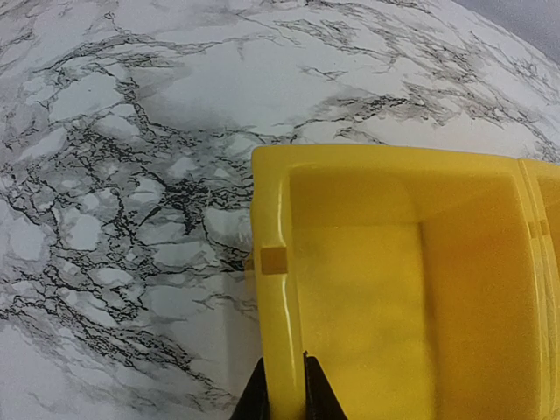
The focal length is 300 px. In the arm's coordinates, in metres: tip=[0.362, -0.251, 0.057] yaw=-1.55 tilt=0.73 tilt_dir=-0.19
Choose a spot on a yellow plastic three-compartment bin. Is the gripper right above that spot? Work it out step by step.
Yellow plastic three-compartment bin: at (407, 262)
Where the gripper would land: (288, 369)
Offset right in the image: about 0.080 m
Offset up in the image: about 0.042 m
Image right, in the arm's axes = (cos(yaw), sin(yaw)) = (cos(-1.55), sin(-1.55)) = (0.021, -1.000)
Image up, in the arm's axes = (-sin(yaw), cos(yaw)) = (1.000, 0.021)
Move = offset right * image right + offset up * image up = 0.080 * (0.021, -1.000) + 0.042 * (1.000, 0.021) = (0.044, -0.079) m
Goal = tip + move = (0.362, -0.251) + (0.044, -0.079) = (0.406, -0.330) m
Length of the move = sqrt(0.044^2 + (-0.079)^2) = 0.090 m
Lined up (within 0.02 m)? 0.090 >= 0.02, so no
